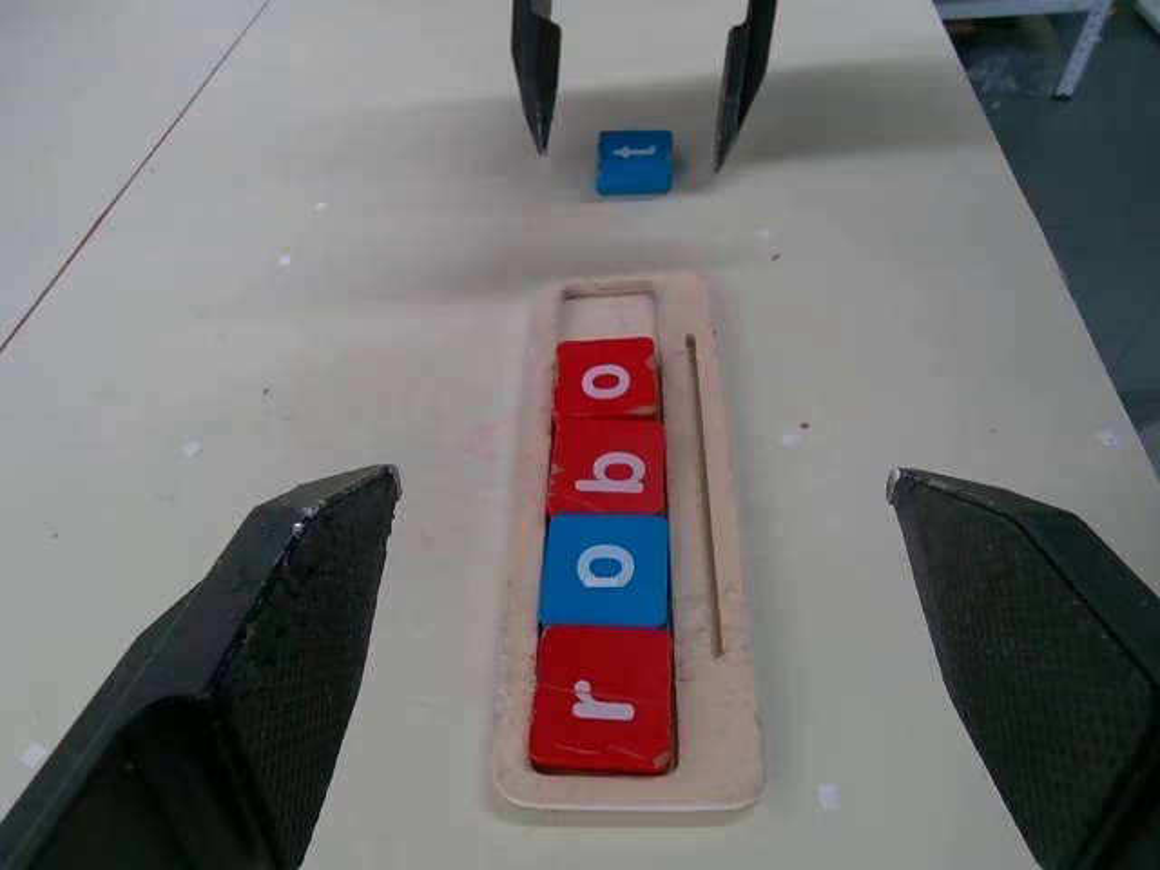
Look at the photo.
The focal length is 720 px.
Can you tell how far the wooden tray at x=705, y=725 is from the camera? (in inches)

The depth is 6.0 in.

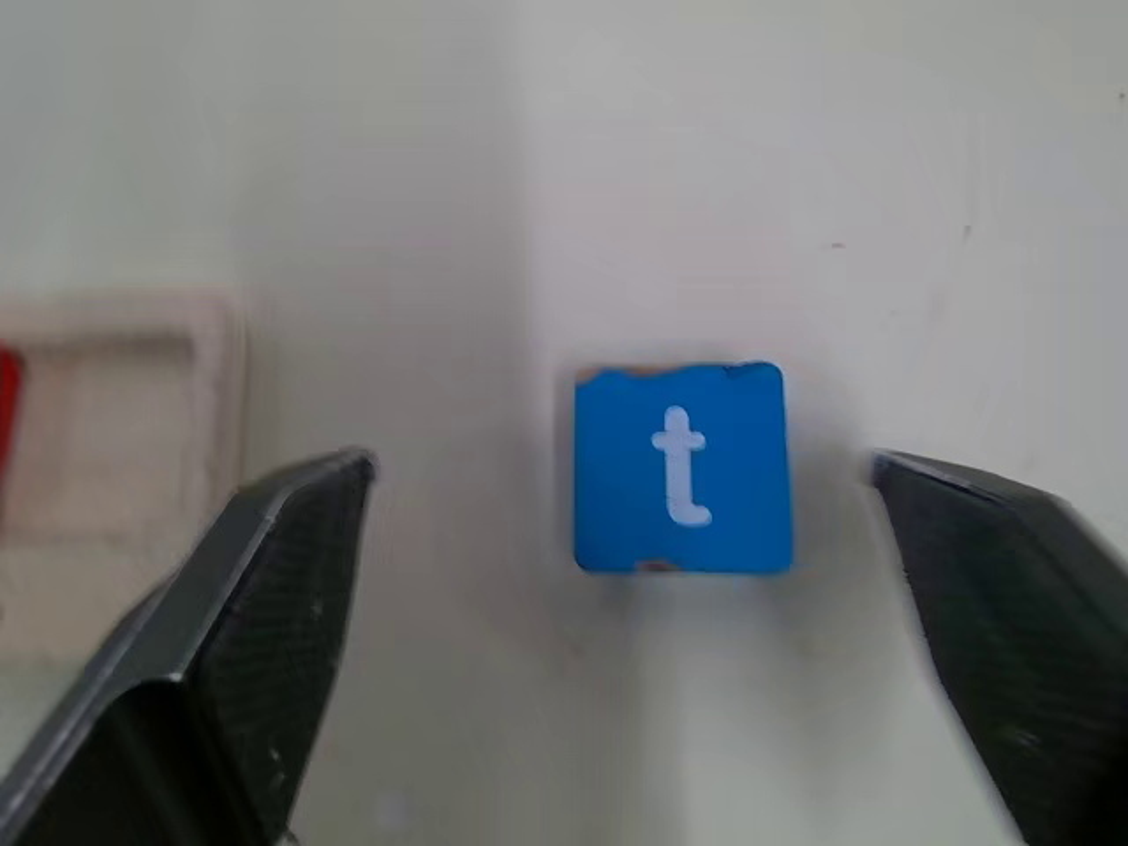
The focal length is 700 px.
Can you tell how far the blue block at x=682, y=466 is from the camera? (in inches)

The depth is 3.9 in.

